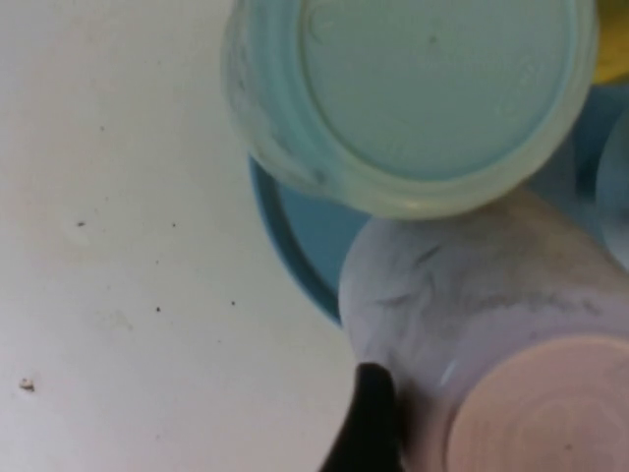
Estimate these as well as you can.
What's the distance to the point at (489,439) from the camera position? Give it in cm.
9.7 cm

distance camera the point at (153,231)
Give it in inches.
9.8 in

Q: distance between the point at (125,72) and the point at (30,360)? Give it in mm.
129 mm

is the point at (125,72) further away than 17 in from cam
no

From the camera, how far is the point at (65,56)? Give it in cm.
23.8 cm

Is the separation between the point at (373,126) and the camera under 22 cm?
yes

